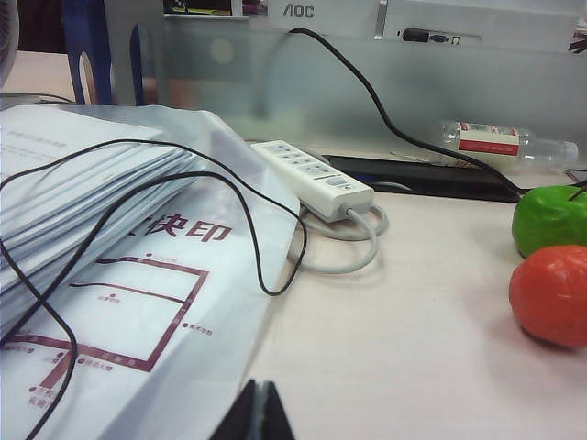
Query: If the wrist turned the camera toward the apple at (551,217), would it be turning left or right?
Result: right
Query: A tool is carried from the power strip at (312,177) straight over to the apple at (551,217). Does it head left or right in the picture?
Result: right
